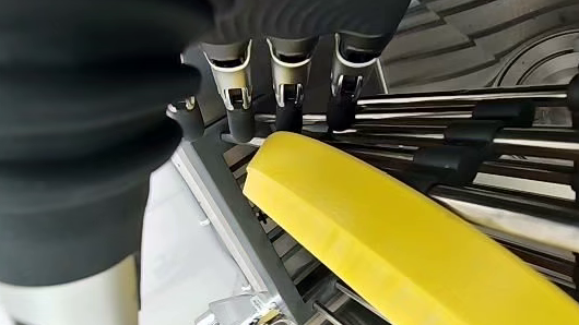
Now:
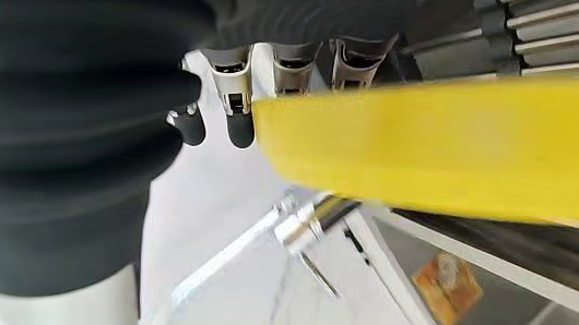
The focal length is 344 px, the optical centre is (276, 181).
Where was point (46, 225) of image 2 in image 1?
on the gripper
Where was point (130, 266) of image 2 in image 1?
on the gripper
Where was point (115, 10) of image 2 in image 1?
on the gripper
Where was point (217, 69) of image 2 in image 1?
on the gripper
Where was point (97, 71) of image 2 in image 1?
on the gripper
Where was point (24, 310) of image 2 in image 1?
on the gripper
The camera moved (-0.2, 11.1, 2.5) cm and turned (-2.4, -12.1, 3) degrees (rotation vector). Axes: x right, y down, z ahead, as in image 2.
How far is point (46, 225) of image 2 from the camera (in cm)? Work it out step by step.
Same point in image 1: it moves with the camera, so can't triangulate
Depth by eye ≈ 5.2 cm
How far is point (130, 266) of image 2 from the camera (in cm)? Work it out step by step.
Same point in image 1: it moves with the camera, so can't triangulate
Depth by eye ≈ 6.4 cm
